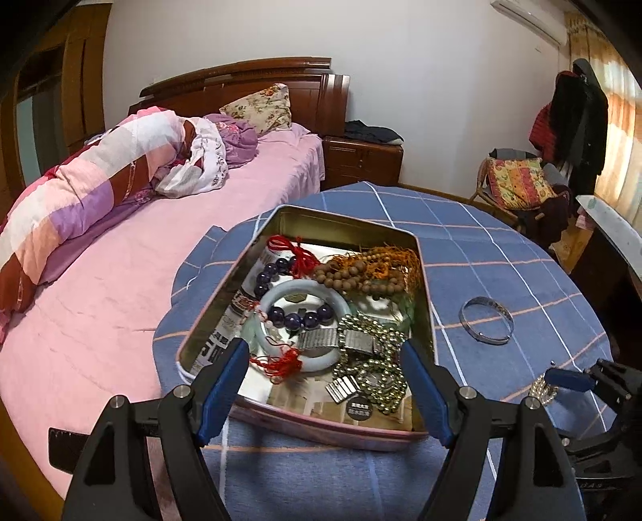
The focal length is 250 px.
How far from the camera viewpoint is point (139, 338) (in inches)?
12.58

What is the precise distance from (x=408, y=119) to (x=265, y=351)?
2046 mm

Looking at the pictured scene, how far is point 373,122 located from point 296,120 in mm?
621

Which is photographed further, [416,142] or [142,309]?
[416,142]

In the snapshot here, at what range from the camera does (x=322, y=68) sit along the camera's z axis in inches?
51.36

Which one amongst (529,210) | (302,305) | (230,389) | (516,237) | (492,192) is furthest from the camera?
(492,192)

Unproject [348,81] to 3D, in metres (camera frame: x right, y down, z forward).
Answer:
(0.175, -1.344, 1.308)

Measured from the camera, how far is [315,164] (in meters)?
1.281

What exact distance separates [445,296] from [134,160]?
0.870 m

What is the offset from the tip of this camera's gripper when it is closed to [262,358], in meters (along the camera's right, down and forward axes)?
(-0.043, 0.023, 0.036)

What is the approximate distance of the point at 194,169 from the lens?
0.711m

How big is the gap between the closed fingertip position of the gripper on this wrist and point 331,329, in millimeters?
44

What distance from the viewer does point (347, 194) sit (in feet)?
1.257

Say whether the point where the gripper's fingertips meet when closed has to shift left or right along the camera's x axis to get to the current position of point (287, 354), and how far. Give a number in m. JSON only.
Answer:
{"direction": "left", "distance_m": 0.022}

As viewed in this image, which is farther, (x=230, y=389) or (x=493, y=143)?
(x=493, y=143)

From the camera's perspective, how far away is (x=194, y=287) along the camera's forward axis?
226 mm

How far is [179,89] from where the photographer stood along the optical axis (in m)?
1.349

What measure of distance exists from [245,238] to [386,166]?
148.5 cm

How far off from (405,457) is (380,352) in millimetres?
79

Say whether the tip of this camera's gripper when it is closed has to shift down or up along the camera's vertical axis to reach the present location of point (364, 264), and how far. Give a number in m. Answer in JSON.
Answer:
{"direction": "up", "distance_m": 0.045}

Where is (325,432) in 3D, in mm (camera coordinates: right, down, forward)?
(1, 81, 110)

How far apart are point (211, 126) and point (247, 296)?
102.3cm

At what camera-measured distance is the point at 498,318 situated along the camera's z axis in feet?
0.736

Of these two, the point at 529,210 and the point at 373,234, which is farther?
the point at 529,210

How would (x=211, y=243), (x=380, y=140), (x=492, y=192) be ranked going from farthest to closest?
1. (x=380, y=140)
2. (x=492, y=192)
3. (x=211, y=243)

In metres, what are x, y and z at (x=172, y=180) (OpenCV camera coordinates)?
(-0.520, -0.333, 0.689)

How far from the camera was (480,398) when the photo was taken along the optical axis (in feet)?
0.216
